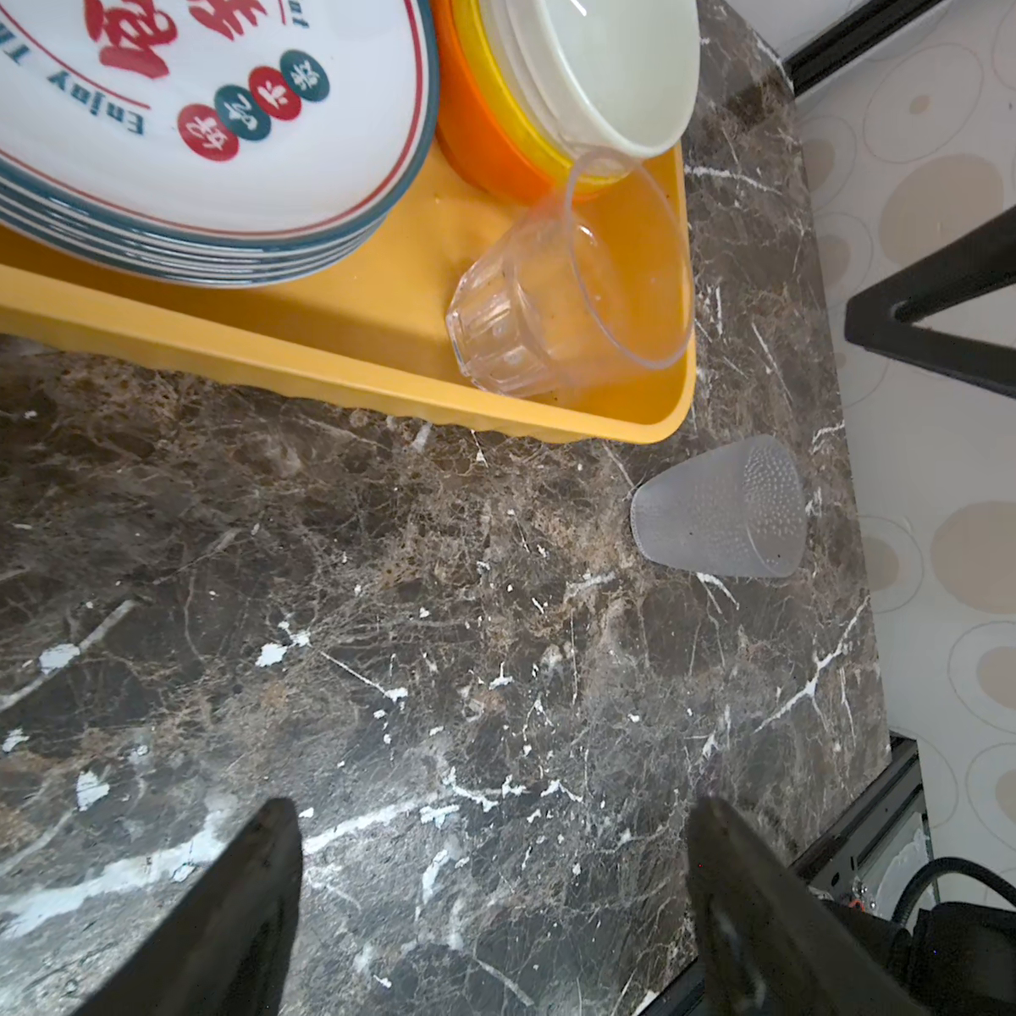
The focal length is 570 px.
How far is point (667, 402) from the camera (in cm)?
28.0
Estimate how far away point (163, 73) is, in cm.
18.4
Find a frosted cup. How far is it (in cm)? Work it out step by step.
Position in the image: (718, 516)
Endpoints: (631, 506), (804, 506)
Size in pixels = 804 - 631 = 173 px
Real size: about 9.7 cm
Distance = focal length * real size / size in pixels = 570 * 9.7 / 173 = 32.0 cm
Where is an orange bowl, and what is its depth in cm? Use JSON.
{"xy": [481, 153], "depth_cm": 25.4}
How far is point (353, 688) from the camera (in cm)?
23.2
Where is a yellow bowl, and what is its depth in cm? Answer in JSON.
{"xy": [549, 160], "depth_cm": 24.3}
